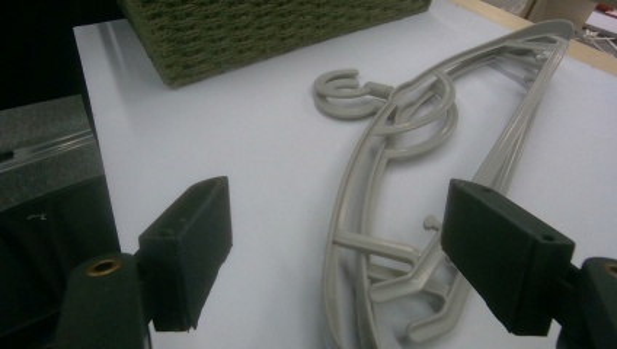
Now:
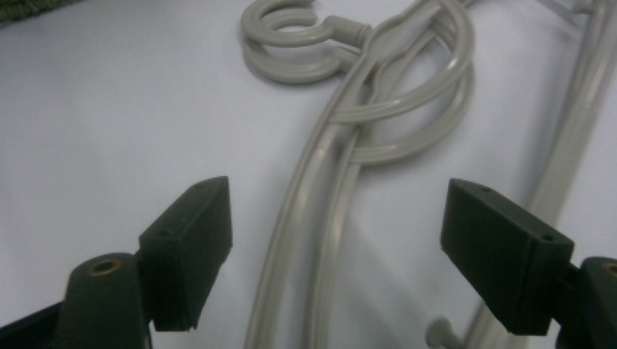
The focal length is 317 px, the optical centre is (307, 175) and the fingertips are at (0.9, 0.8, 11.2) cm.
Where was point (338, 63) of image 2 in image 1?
[373, 107]
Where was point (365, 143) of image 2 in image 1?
[391, 147]
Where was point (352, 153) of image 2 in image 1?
[382, 152]
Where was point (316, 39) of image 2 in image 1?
[359, 94]
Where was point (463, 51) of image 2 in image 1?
[448, 97]
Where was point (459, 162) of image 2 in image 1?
[449, 164]
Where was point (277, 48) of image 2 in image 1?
[335, 99]
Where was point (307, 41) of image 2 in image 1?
[354, 95]
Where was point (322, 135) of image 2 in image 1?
[364, 141]
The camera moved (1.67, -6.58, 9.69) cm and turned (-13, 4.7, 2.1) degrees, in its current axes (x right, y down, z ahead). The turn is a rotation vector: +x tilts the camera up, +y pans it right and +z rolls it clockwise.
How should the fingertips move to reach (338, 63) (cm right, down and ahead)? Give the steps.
In image 1: (373, 107)
Lens distortion: small
Corrected for the turn = (373, 107) rotated by (13, -4.7, -2.1) degrees = (346, 26)
Disparity in y = 26 - 63 = -37 px
Pixels from centre = 26 - 175 = -149 px
Depth = (focal length · move down - pixels from centre · move ahead) / disparity = (317 · (-6.58) - (-149) · 9.69) / (-37) = (-2085.86 - (-1443.81)) / (-37) = -642.05 / (-37) = 17.4 cm
Right of the camera = (x - centre x) · depth / focal length = (338 - 307) · 17.4 / 317 = 1.7 cm
Down from the camera = (y - centre y) · depth / focal length = (63 - 175) · 17.4 / 317 = -6.1 cm
Offset = (right, down, depth) - fingertips = (1.7, -6.1, 17.4) - (0.9, 0.8, 11.2) = (0.8, -6.9, 6.2) cm
Between the fingers? no
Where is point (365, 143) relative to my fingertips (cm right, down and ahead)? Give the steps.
In image 1: (391, 147)
Lens distortion: small
Corrected for the turn = (391, 147) rotated by (13, -4.7, -2.1) degrees = (364, 70)
Disparity in y = 70 - 143 = -73 px
Pixels from centre = 70 - 175 = -105 px
Depth = (focal length · move down - pixels from centre · move ahead) / disparity = (317 · (-6.58) - (-105) · 9.69) / (-73) = (-2085.86 - (-1017.45)) / (-73) = -1068.41 / (-73) = 14.6 cm
Right of the camera = (x - centre x) · depth / focal length = (365 - 307) · 14.6 / 317 = 2.7 cm
Down from the camera = (y - centre y) · depth / focal length = (143 - 175) · 14.6 / 317 = -1.5 cm
Offset = (right, down, depth) - fingertips = (2.7, -1.5, 14.6) - (0.9, 0.8, 11.2) = (1.8, -2.3, 3.4) cm
Between the fingers? no
